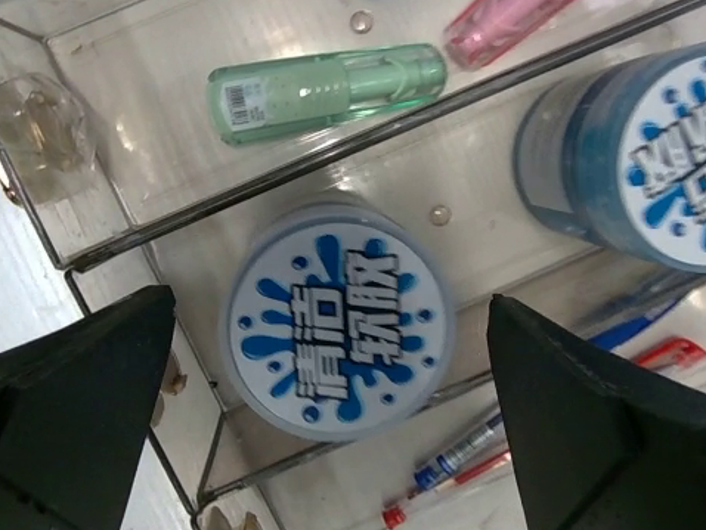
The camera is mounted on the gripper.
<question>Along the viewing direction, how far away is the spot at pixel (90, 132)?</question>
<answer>~202 mm</answer>
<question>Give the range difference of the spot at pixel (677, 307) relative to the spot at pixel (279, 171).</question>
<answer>~80 mm</answer>
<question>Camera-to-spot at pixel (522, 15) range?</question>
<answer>~200 mm</answer>
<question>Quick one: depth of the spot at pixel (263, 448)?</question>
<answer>~197 mm</answer>
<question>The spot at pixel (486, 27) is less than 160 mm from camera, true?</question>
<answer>nope</answer>
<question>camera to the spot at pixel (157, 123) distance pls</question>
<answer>~211 mm</answer>
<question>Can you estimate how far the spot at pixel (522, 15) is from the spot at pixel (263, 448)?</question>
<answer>~174 mm</answer>
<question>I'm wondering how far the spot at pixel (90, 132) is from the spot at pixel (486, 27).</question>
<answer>~145 mm</answer>
